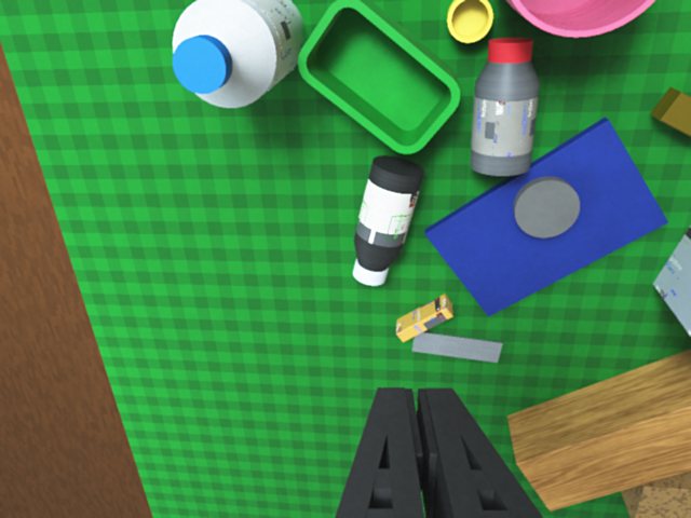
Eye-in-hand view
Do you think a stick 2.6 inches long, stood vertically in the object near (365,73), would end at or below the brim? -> No.
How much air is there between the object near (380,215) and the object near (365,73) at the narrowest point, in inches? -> 0.8
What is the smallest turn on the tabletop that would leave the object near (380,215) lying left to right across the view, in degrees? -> 78
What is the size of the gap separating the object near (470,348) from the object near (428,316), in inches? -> 0.3
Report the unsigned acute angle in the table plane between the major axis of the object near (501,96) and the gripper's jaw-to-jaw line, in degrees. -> 88
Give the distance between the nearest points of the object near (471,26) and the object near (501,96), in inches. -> 0.2
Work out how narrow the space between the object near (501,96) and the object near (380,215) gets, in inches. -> 1.4
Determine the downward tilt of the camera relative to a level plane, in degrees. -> 61
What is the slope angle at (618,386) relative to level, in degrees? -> 90
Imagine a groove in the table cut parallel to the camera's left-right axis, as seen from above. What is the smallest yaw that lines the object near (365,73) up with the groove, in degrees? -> 37
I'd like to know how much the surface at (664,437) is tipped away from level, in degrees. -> 0
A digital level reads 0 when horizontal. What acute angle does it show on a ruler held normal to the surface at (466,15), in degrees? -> 90
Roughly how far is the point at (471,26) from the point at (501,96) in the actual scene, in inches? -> 2.4
